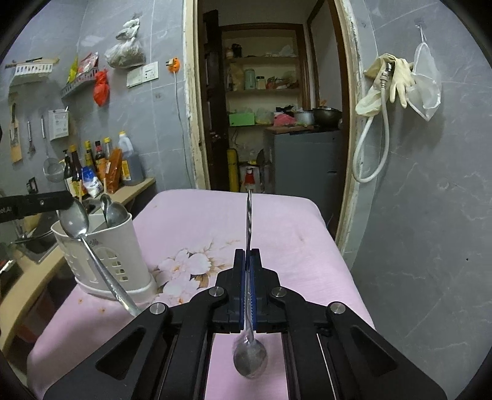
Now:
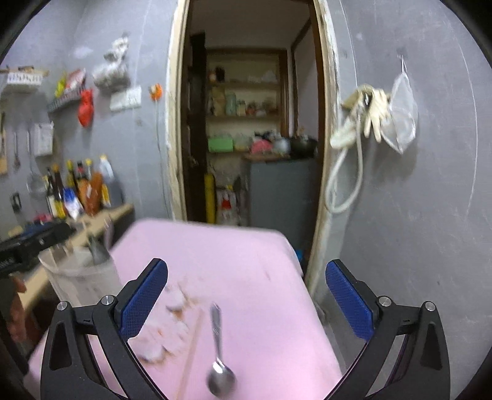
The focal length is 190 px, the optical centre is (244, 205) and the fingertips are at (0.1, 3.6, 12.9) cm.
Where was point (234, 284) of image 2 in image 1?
[264, 247]
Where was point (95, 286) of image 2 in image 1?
[107, 247]
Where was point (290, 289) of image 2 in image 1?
[325, 251]
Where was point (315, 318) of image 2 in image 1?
[351, 282]
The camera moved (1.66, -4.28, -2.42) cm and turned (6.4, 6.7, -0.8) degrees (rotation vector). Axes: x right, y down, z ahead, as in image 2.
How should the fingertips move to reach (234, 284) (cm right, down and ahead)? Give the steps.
Match in image 1: (264, 247)
Lens distortion: too large to triangulate
Depth ≈ 35.3 cm
Right of the camera ≈ -2.0 cm
Down from the camera ≈ 15.7 cm
Offset = (right, down, depth) − fingertips = (-2.0, 15.7, 35.3) − (0.1, 3.6, 12.9) = (-2.1, 12.1, 22.4) cm
Would the fingertips close on that exact spot? no
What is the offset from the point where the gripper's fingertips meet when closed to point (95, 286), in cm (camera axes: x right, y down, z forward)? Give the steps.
Match in image 1: (107, 247)
Lens distortion: too large to triangulate
Depth ≈ 19.1 cm
Right of the camera ≈ -21.5 cm
Down from the camera ≈ 11.6 cm
Offset = (right, down, depth) − fingertips = (-21.5, 11.6, 19.1) − (0.1, 3.6, 12.9) = (-21.6, 8.0, 6.2) cm
Would the fingertips close on that exact spot? no
